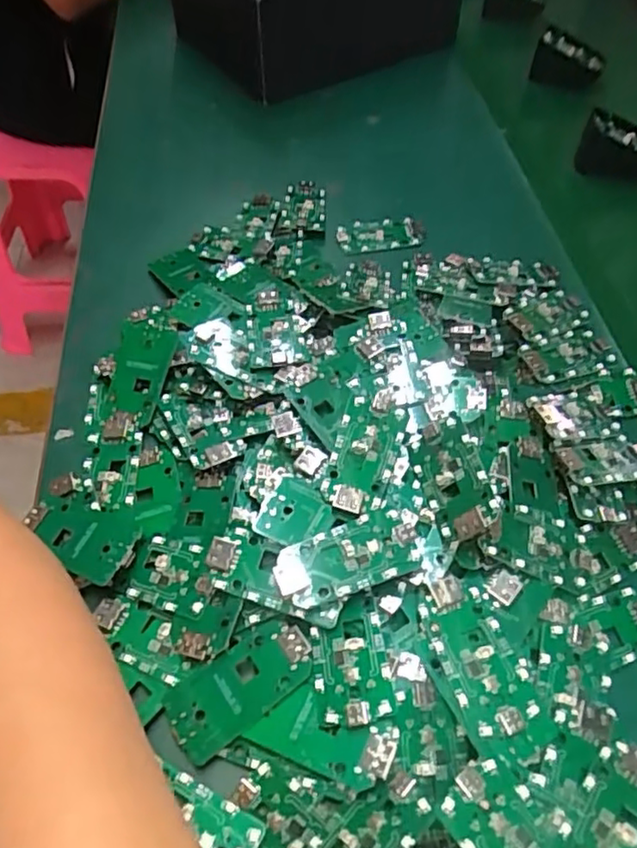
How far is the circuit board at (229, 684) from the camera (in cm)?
26.3
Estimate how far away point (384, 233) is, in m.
0.456
